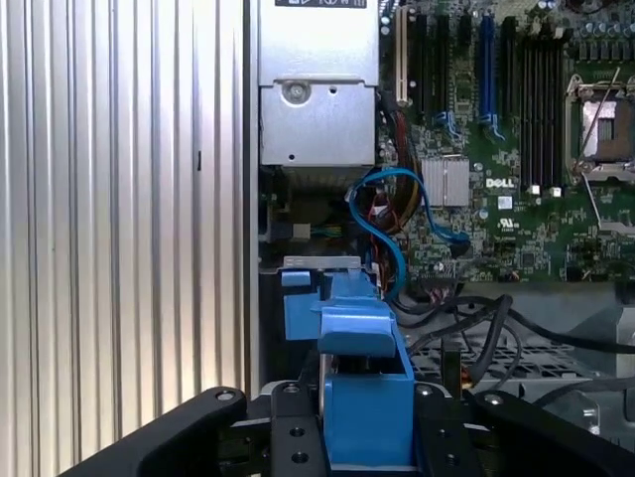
Question: Find out if pixel (54,211) is farther than 0.2 metres from the camera
Answer: yep

Question: Tell me whether pixel (555,384) is closer to the camera than pixel (151,113).
Answer: yep

Question: What is the true 3D distance from pixel (151,113) to pixel (379,159)?
Answer: The direct distance between pixel (151,113) and pixel (379,159) works out to 0.220 metres.

Question: Is the camera more than 0.2 metres away from pixel (353,228)?
Answer: yep

Question: So how far away from us is pixel (228,151) in this picture?
Answer: Along the camera's viewing axis, pixel (228,151) is 0.374 metres out.

